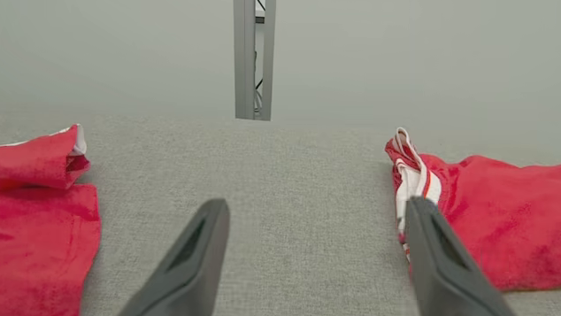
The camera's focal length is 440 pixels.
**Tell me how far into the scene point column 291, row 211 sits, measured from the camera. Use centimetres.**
33.3 centimetres.

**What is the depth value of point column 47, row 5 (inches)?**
28.1 inches.

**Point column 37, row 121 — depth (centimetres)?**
46.8 centimetres.

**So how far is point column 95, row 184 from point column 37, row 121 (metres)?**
0.174 metres.

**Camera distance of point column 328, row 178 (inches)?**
15.0 inches.

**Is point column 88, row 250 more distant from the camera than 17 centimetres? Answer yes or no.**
Yes.

